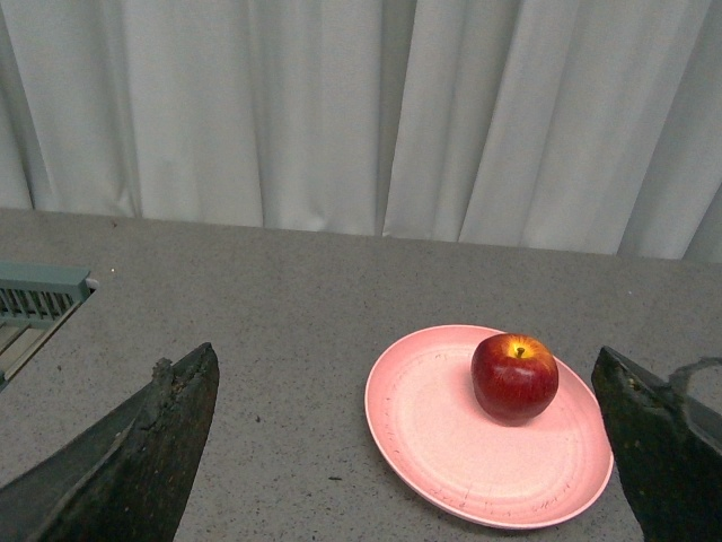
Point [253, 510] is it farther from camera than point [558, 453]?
no
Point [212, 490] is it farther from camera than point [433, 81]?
no
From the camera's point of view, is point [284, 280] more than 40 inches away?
no
